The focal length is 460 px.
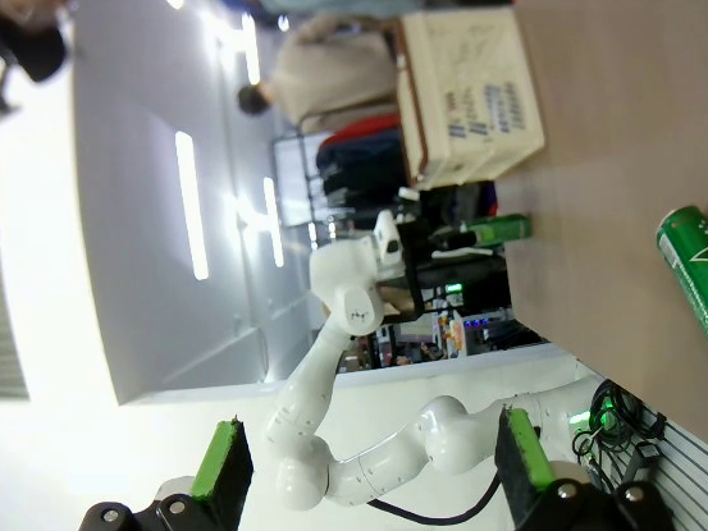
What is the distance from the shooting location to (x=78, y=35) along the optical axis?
6.435 ft

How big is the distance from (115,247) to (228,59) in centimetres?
332.5

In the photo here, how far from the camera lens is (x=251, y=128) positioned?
16.009 ft

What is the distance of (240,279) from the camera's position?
3729 millimetres

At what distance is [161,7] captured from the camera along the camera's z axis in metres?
3.077

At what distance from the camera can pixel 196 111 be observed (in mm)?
3510

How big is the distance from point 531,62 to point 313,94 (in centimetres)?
174.0

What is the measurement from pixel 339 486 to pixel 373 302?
0.392 m

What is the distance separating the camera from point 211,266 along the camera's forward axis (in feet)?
10.528

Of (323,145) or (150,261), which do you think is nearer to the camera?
(323,145)

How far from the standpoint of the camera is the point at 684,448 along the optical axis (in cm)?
55.6

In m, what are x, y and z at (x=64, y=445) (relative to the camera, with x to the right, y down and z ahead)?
(-1.386, 0.855, 1.809)

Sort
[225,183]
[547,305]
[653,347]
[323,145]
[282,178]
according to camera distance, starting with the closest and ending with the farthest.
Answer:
[653,347]
[547,305]
[323,145]
[225,183]
[282,178]

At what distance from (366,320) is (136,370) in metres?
1.622

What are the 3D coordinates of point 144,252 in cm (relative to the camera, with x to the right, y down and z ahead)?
(-113.0, -7.2, 233.8)

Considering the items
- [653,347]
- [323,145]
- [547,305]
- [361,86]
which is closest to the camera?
[653,347]

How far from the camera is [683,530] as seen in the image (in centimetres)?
52.5

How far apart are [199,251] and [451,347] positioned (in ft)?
5.863

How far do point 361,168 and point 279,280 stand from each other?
2950 millimetres

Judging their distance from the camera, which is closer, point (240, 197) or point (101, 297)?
point (101, 297)

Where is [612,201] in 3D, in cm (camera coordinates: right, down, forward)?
(31.7, -8.0, 50.9)

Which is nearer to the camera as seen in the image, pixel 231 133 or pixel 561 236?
pixel 561 236

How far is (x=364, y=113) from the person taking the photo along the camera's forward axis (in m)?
2.383
